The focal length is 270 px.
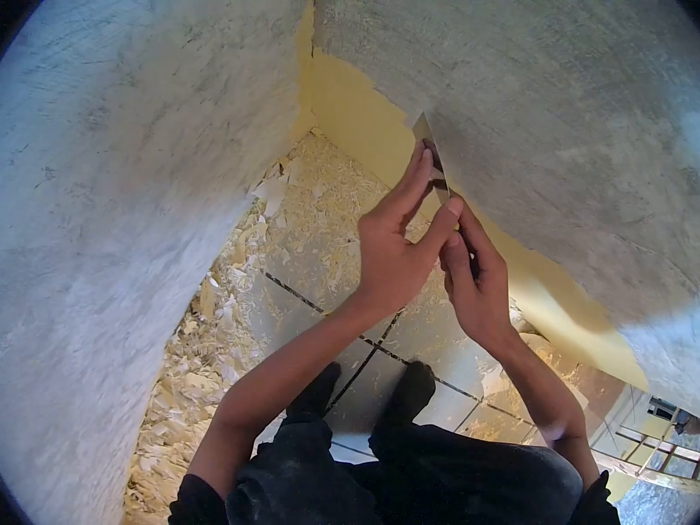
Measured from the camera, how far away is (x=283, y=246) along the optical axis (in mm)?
500

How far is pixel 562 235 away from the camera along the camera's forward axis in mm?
212

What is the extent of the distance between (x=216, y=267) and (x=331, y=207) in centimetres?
25.0

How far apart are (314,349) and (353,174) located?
1.125 ft

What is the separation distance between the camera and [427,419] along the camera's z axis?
56.5 cm

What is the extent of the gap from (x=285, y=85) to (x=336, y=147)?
245 mm

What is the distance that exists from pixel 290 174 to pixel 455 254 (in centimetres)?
35.3

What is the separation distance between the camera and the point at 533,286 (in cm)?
35.9

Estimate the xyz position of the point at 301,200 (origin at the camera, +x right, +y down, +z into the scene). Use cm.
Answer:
(-9.0, -11.4, 48.8)

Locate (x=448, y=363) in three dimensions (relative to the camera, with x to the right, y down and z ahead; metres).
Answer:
(0.230, 0.238, 0.572)

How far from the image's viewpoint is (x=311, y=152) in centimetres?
47.5

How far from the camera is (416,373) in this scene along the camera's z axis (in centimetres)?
55.2

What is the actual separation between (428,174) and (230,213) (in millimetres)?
313

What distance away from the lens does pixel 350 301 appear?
10.12 inches

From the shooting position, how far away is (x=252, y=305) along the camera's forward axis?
506 mm

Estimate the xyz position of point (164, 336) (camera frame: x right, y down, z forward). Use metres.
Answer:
(-0.346, 0.133, 0.400)

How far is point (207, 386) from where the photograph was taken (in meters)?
0.49
